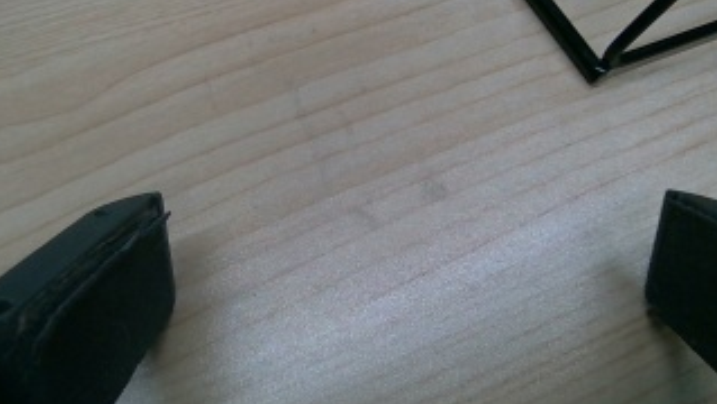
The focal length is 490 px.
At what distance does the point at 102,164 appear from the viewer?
110 millimetres

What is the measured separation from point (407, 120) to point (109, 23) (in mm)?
84

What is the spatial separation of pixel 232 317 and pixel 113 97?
63 mm

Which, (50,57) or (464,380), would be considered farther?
(50,57)

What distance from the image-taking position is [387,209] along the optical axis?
0.346ft

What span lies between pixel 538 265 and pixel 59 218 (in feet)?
0.334

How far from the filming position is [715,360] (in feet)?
0.249

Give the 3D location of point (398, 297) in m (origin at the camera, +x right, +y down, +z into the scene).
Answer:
(0.008, 0.019, 0.098)

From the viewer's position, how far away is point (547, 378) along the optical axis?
0.296ft

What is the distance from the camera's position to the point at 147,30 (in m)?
0.126

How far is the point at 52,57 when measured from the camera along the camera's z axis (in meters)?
0.122

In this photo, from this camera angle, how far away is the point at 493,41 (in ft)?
0.406

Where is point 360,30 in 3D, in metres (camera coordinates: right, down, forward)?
(0.001, -0.045, 0.125)

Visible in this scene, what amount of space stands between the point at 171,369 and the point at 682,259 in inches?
3.64

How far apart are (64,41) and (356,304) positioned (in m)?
0.102

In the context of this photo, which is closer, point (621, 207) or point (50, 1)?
point (621, 207)

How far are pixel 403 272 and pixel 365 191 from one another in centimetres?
2.0

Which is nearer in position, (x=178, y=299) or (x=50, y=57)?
(x=178, y=299)

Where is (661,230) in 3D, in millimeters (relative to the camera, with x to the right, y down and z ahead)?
(53, 5, 85)

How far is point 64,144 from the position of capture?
0.112 m

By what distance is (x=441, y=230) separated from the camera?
10.3cm
